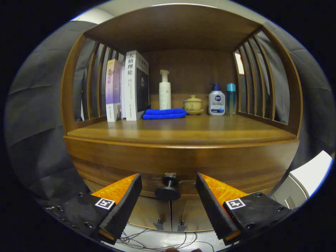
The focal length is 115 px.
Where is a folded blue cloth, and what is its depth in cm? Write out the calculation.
Position in the image: (164, 112)
Edge pixels: (143, 115), (186, 113)
Size in the image = √((186 − 143)² + (115 − 113)²) = 43 px
Real size ≈ 13.5 cm
Distance = focal length × real size / size in the image = 115 × 13.5 / 43 = 36.1 cm
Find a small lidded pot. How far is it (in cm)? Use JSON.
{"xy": [193, 104], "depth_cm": 39.6}
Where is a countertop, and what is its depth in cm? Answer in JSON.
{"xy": [175, 131], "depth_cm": 20.5}
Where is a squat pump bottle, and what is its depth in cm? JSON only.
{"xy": [216, 101], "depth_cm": 38.2}
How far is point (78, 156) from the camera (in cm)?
18.7
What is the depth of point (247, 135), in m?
0.165
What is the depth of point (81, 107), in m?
0.661
